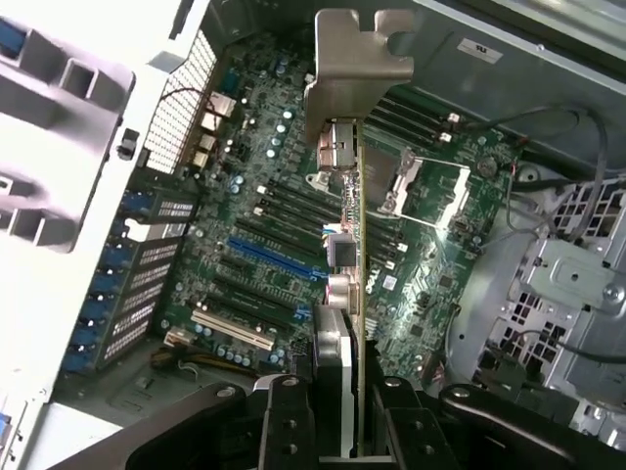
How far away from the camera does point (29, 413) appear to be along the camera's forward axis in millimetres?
246

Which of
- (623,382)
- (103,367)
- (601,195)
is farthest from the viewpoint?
(601,195)

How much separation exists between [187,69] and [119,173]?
0.11 meters

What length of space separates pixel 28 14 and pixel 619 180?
596mm

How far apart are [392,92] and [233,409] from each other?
1.171ft

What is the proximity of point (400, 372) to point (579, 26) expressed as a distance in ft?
1.06

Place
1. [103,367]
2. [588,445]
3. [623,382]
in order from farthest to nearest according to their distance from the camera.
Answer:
[623,382], [103,367], [588,445]

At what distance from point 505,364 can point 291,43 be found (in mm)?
357

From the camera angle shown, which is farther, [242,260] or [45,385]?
[242,260]

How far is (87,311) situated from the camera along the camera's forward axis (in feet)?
0.88

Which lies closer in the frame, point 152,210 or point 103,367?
point 152,210

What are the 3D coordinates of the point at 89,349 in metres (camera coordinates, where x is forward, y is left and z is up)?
(0.282, 0.164, -0.081)

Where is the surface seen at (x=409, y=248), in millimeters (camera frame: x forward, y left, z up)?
(392, -99, -9)

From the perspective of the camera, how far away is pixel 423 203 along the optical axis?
390mm

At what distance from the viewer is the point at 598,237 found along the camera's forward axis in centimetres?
33.4

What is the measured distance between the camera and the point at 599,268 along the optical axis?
32.0 cm

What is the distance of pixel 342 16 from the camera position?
0.340 feet

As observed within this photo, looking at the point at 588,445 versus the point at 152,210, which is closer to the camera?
the point at 588,445

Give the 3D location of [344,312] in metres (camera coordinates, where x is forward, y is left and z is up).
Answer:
(0.141, -0.012, -0.027)

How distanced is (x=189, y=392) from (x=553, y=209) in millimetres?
403

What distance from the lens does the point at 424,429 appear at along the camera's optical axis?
0.08m

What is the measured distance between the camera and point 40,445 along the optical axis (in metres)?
0.25

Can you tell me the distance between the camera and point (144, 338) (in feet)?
1.25
